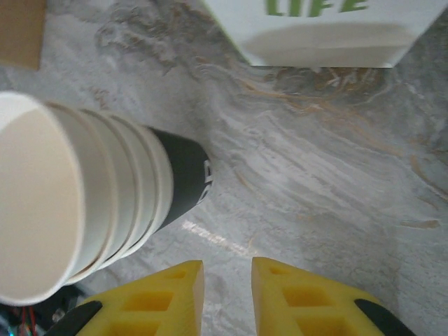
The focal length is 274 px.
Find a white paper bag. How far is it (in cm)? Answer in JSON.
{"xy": [329, 31], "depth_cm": 14.5}
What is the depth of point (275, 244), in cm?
23.5
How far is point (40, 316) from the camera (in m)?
0.333
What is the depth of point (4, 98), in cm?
11.1
